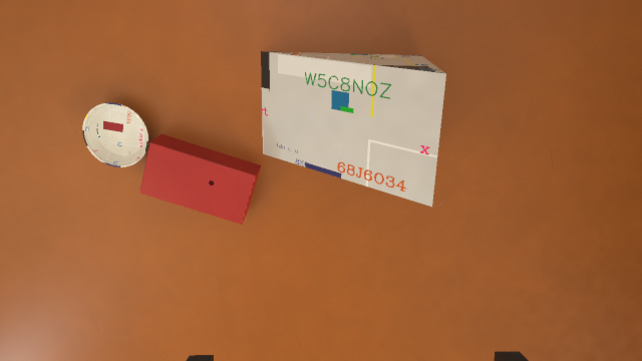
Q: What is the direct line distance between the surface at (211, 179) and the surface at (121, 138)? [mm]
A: 91
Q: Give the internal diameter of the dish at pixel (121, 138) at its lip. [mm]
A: 54
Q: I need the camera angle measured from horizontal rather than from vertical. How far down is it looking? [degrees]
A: 70
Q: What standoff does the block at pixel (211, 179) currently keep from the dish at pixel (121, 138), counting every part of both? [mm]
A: 5
